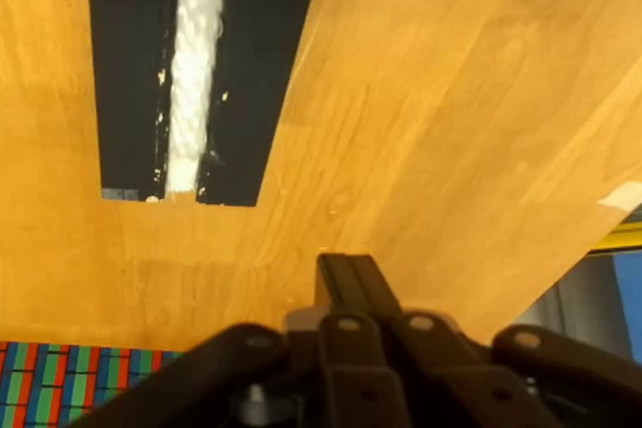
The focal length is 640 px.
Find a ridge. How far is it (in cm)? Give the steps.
Position in the image: (201, 17)
Opposite edges: (174, 50), (216, 55)
Span in the image = √((216 − 174)² + (55 − 50)²) = 42 px
Real span ≈ 1.4 cm
Distance = focal length × real span / span in the image = 640 × 1.4 / 42 = 21.3 cm
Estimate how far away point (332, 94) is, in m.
0.30
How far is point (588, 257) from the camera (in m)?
1.02
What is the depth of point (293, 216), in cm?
38.6
